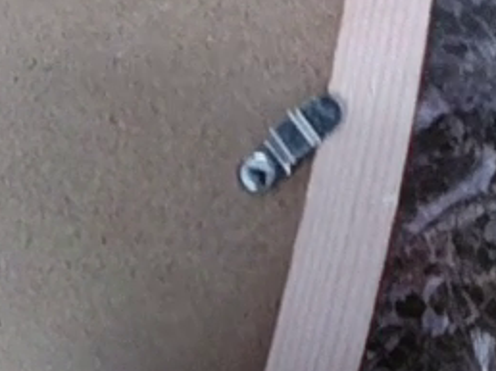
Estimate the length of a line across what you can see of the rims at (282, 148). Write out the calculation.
True size ≈ 2.4 cm
Edges: (242, 186), (337, 99)
Size in the image = √((337 - 242)² + (186 - 99)²) = 129 px
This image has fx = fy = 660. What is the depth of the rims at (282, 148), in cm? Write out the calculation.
Depth = focal length · true size / size in the image = 660 · 2.4 / 129 = 12.3 cm
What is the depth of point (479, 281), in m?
0.121
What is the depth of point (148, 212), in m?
0.128
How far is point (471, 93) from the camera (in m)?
0.124
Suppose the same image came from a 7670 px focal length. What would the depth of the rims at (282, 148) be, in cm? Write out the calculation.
Depth = focal length · true size / size in the image = 7670 · 2.4 / 129 = 142.7 cm
